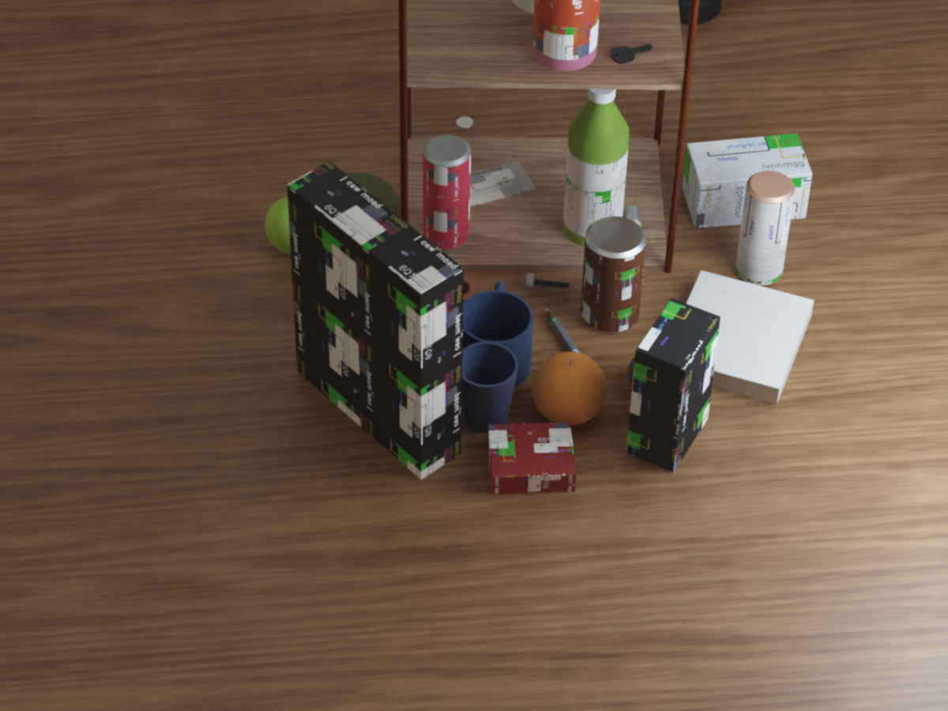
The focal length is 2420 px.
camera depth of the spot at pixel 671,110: 2.9m
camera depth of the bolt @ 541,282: 2.7m
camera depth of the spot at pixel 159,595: 2.4m
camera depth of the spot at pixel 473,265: 2.7m
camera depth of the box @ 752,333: 2.6m
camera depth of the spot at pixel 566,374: 2.5m
